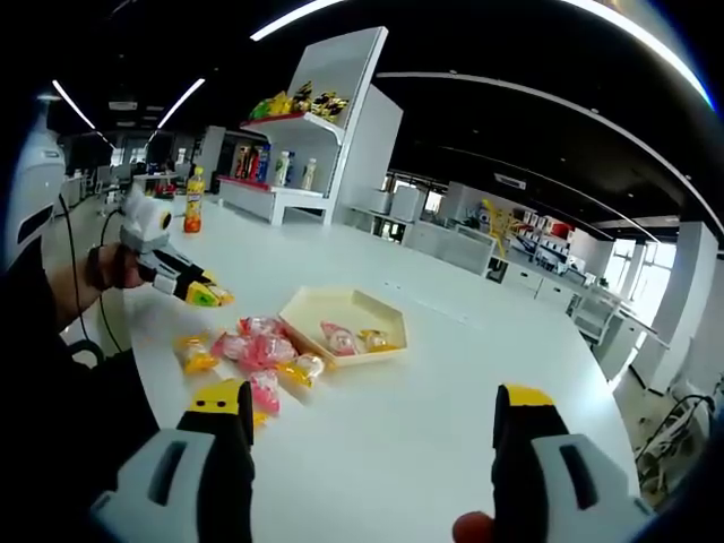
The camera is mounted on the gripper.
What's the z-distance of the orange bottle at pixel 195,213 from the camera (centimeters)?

about 60.6 cm

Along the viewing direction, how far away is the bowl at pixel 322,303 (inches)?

about 17.4 in

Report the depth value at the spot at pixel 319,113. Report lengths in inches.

about 38.0 in

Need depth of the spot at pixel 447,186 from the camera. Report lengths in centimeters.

about 609.8 cm

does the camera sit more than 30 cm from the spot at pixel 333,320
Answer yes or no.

yes

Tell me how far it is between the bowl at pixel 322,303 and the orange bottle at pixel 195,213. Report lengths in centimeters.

about 57.2 cm

